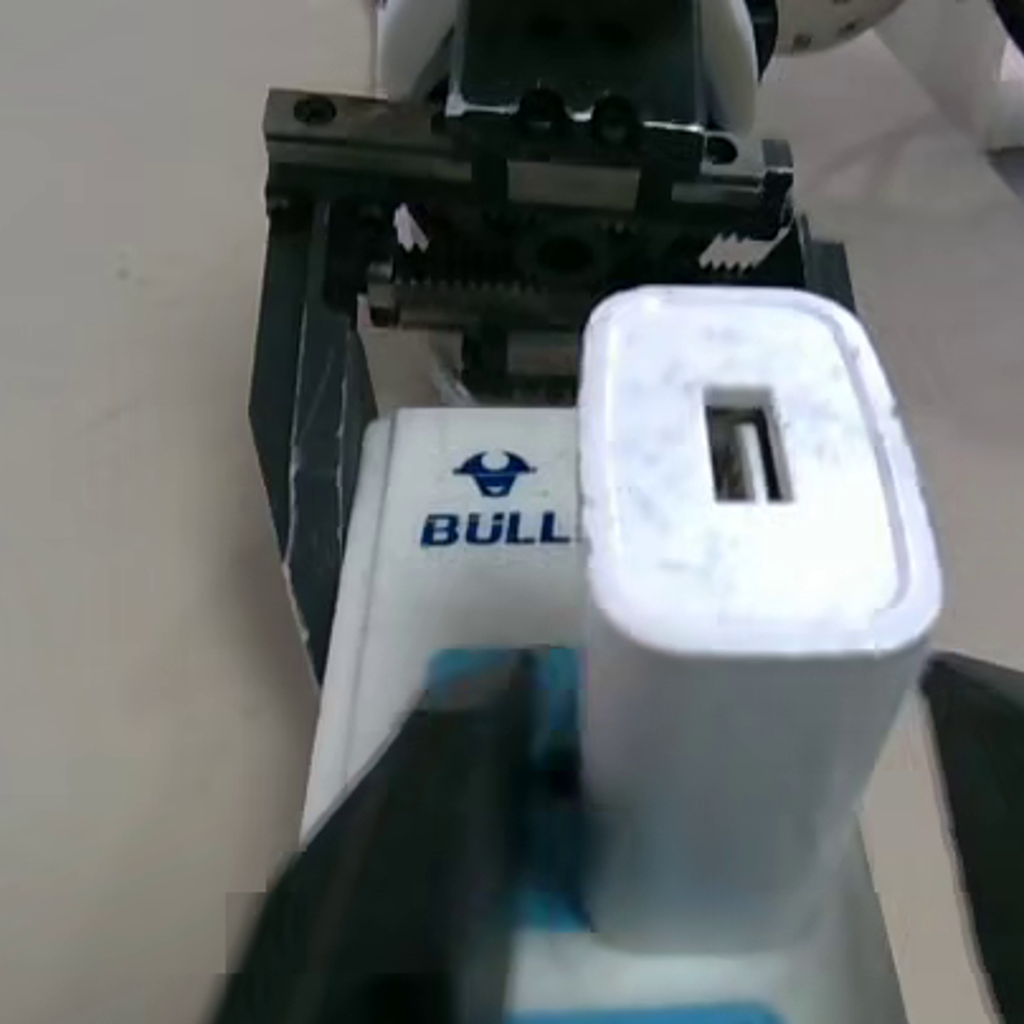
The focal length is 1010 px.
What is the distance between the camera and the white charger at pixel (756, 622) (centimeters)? Maybe 7.2cm.
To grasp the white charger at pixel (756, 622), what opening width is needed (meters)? Probably around 0.025m.
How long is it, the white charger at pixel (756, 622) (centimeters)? close to 6.1cm
